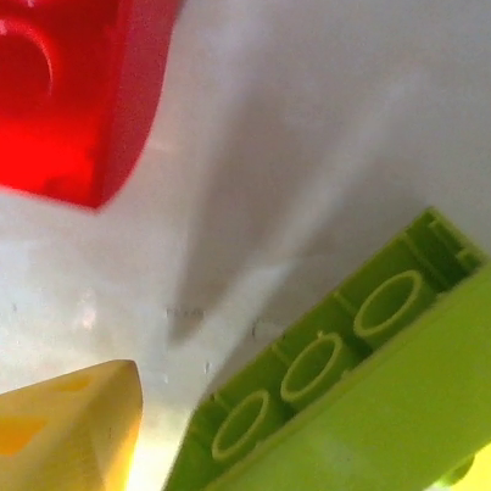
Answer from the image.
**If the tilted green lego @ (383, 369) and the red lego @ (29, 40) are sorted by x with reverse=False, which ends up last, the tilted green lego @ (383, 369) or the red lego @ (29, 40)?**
the tilted green lego

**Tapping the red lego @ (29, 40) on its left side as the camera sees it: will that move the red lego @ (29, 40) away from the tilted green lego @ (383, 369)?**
no

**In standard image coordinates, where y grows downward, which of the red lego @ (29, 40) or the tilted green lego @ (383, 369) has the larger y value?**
the tilted green lego

